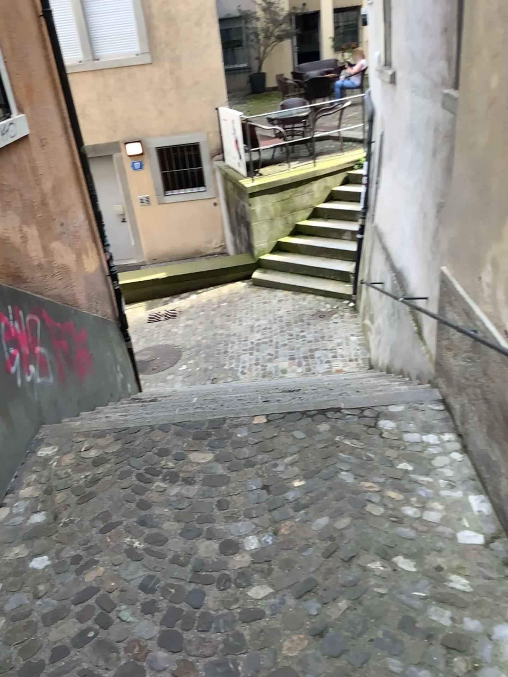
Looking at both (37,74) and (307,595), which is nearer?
(307,595)

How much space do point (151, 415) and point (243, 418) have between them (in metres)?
0.57

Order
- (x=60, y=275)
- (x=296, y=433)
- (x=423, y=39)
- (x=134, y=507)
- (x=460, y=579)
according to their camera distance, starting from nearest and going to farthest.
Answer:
(x=460, y=579), (x=134, y=507), (x=296, y=433), (x=423, y=39), (x=60, y=275)

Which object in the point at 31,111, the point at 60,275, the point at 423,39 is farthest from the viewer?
the point at 60,275

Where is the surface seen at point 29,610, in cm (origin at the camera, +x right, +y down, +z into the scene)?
(-90, 112, 225)

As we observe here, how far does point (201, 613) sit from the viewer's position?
7.09 ft

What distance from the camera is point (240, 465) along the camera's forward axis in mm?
2951

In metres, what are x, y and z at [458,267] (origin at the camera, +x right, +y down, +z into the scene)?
(0.95, -0.30, 2.61)

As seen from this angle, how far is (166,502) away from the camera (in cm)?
274

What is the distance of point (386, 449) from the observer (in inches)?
115

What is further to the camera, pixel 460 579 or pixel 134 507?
pixel 134 507

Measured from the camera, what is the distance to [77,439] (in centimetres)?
330

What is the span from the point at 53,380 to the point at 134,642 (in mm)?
2059

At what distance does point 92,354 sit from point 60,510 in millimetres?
1821

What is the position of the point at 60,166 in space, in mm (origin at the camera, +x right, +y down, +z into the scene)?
(-1534, -1315, 4488)

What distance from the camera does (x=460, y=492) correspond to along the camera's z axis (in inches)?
102

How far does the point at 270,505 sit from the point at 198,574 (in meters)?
0.48

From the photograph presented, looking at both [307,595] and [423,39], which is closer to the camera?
[307,595]

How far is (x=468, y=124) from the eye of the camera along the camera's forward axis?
233cm

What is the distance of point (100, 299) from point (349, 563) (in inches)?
125

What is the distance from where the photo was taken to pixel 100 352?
15.0ft

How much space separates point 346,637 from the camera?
6.59 ft

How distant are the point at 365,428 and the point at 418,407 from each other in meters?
0.35
